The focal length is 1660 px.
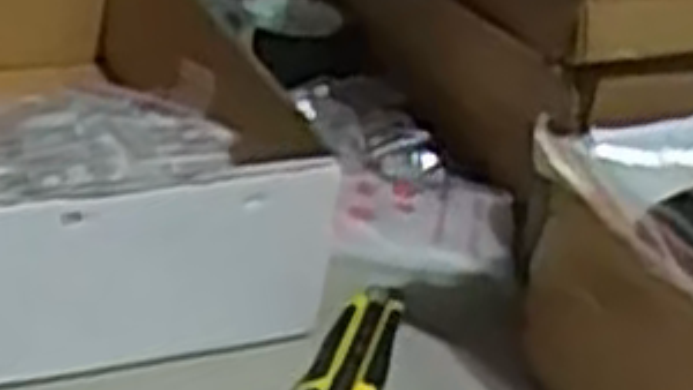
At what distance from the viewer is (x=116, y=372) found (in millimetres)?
833

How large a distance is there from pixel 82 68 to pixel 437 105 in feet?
0.746

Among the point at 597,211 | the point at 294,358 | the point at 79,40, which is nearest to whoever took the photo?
the point at 597,211

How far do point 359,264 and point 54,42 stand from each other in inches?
10.01

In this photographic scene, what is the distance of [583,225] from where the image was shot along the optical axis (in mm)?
804

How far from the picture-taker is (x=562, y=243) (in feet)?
2.720

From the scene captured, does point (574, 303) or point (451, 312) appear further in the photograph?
point (451, 312)

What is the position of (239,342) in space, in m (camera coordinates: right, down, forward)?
(-0.056, 0.076, 0.855)

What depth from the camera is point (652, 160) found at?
32.35 inches

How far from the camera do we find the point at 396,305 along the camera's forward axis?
0.891m

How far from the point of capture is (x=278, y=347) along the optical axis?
2.843 ft

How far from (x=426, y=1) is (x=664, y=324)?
1.129ft

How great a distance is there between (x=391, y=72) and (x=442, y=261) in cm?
19.4

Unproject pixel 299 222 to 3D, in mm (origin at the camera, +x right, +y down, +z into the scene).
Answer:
(-24, 14, 825)

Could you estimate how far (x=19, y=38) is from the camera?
1023mm

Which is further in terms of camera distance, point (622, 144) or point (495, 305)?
point (495, 305)

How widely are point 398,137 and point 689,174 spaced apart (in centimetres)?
26.6

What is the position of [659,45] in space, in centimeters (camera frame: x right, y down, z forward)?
(17.6, -8.4, 94.1)

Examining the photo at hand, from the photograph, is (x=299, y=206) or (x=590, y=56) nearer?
(x=299, y=206)

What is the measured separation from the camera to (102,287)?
803mm

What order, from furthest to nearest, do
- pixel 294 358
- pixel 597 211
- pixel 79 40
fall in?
pixel 79 40 > pixel 294 358 > pixel 597 211

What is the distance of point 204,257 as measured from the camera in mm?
815

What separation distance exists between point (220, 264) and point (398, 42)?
29.9cm
